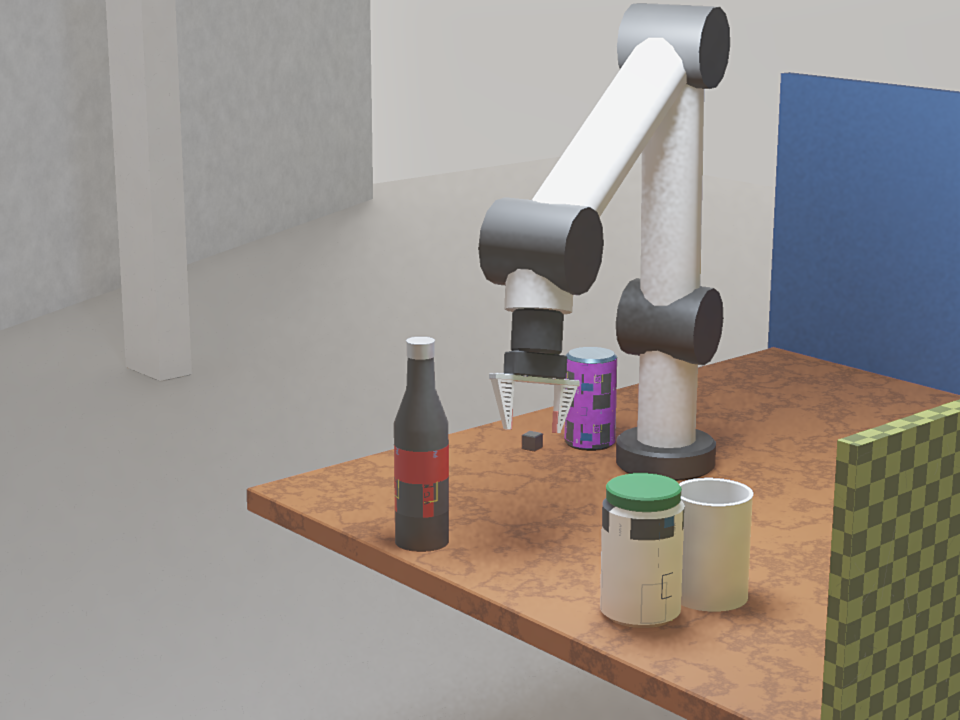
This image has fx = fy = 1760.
Query: depth from camera for the bottle at column 421, row 456
A rough figure will do. Reply in plain English.
Result: I'd say 1.9 m.
Query: depth from camera for the spot at column 671, row 612
A rough figure will do. Reply in plain English.
Result: I'd say 1.7 m.
Query: depth from camera for the can at column 592, row 399
A rough figure will do. Reply in plain English.
Result: I'd say 2.2 m.
Query: depth from camera for the spot at column 88, row 517
A rough figure will do. Reply in plain English.
Result: I'd say 3.7 m.
